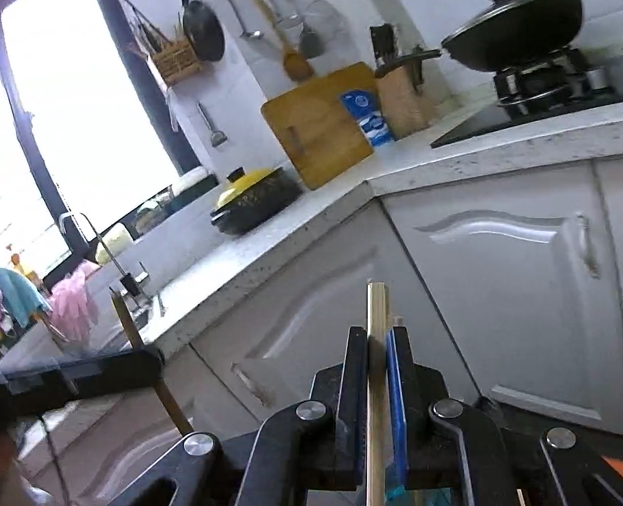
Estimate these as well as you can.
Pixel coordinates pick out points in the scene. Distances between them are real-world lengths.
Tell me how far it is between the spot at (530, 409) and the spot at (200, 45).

142.9 cm

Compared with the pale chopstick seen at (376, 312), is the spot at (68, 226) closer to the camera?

Nope

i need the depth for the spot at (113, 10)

106.0 cm

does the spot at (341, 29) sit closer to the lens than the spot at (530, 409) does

Nope

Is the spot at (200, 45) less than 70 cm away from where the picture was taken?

Nope

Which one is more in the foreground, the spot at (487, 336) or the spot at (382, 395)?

The spot at (382, 395)

